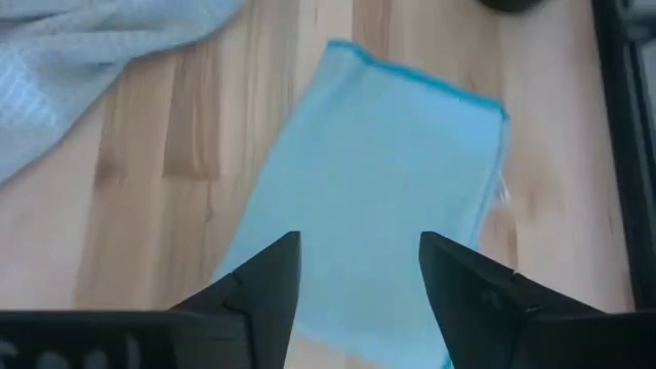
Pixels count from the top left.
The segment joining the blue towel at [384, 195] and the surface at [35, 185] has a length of 23.5 cm.
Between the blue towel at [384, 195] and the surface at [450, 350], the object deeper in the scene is the blue towel at [384, 195].
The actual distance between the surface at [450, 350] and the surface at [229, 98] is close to 21.7 cm.
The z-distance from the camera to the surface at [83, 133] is 22.5 cm.
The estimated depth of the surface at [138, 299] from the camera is 21.1 cm.
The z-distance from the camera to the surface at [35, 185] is 21.5 cm.
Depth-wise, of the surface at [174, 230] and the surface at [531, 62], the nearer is the surface at [174, 230].
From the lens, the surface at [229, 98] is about 24.3 cm away.
